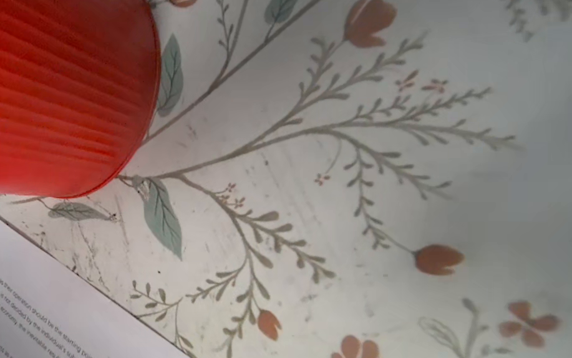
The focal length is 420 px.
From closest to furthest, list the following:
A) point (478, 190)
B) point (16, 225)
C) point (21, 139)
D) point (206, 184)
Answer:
point (21, 139), point (478, 190), point (206, 184), point (16, 225)

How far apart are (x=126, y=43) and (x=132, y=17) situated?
0.014m

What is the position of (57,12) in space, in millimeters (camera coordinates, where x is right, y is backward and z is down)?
(-70, -121, -49)

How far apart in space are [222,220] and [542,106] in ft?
0.322

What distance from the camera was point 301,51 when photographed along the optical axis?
16.4 centimetres

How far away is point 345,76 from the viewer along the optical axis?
0.524 ft

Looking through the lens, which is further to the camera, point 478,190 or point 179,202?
point 179,202

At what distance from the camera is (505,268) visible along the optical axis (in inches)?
5.66

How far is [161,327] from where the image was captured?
6.64 inches

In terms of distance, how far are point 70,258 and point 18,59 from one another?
10.5cm

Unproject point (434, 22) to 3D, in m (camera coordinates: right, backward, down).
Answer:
(0.041, -0.155, -0.043)

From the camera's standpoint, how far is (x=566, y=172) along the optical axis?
0.143 meters

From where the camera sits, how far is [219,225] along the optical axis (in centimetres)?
16.6

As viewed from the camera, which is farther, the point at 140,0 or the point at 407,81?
the point at 140,0

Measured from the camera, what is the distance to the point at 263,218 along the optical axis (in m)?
0.162

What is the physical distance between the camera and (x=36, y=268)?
0.619ft

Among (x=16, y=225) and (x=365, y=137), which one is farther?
(x=16, y=225)

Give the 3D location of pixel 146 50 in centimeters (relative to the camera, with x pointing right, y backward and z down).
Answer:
(-5.8, -17.0, -5.0)

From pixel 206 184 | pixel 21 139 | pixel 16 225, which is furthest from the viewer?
pixel 16 225

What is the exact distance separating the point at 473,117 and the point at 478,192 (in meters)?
0.021

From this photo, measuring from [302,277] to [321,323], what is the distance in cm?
1.6

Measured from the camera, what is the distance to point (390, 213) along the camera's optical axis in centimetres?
15.2

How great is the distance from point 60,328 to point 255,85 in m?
0.141
